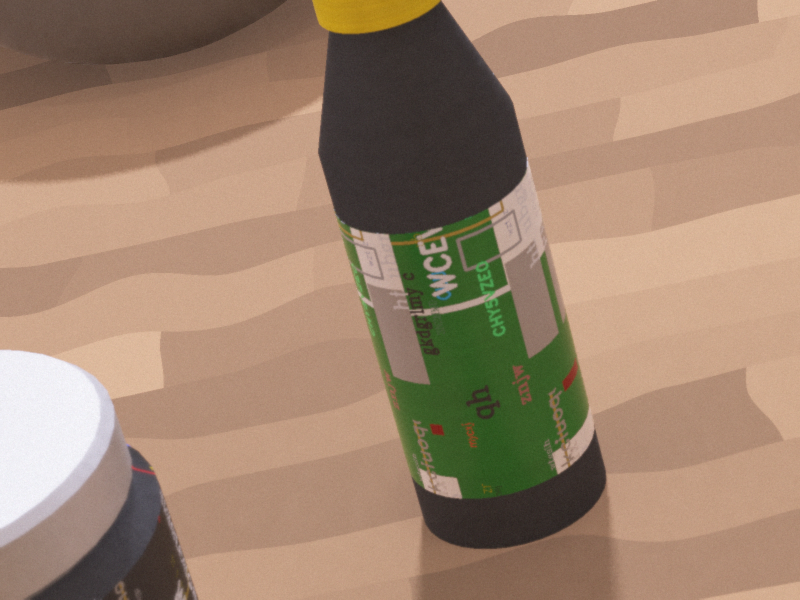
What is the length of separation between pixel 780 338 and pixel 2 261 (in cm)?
26.9

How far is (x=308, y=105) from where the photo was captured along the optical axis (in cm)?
98.4

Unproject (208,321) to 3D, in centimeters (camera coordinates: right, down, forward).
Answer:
(-5.5, 0.6, 87.3)

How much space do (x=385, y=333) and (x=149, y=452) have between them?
0.406ft

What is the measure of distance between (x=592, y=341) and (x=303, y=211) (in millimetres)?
140

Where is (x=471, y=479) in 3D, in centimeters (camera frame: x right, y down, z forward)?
(1.7, 4.3, 72.7)

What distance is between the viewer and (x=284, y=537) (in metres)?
0.764

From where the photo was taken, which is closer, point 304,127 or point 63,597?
point 63,597

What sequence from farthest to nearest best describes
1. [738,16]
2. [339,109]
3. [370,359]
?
[738,16]
[370,359]
[339,109]

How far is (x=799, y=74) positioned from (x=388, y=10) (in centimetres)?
27.0

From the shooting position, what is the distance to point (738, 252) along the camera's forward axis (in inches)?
32.78

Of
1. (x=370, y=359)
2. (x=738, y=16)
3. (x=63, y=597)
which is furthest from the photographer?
(x=738, y=16)

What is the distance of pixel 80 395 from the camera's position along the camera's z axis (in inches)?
21.14

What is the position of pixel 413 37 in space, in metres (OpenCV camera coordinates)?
(0.003, -0.059, 0.682)

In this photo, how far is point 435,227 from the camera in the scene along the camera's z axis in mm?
693

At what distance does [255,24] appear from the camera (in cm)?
105.2

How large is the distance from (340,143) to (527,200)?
0.153ft

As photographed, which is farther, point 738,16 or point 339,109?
point 738,16

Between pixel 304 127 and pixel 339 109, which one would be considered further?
pixel 304 127

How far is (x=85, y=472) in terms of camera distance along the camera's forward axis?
20.32 inches

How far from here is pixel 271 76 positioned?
1.011 meters

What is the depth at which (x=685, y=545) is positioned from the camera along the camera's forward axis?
2.356 feet

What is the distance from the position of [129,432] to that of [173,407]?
0.015m
